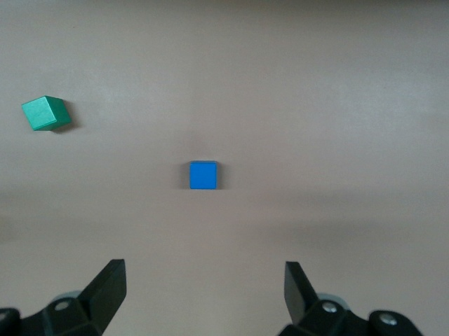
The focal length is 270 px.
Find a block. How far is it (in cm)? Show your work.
Location: (45, 112)
Opposite edges: (40, 97), (52, 128)
Size in the image = √((52 − 40)² + (128 − 97)²) = 33 px
True size ≈ 5.8 cm
Depth = focal length × true size ÷ size in the image = 270 × 5.8 ÷ 33 = 47.5 cm
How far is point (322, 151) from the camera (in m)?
0.555
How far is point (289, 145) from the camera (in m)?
0.551
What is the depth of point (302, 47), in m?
0.526
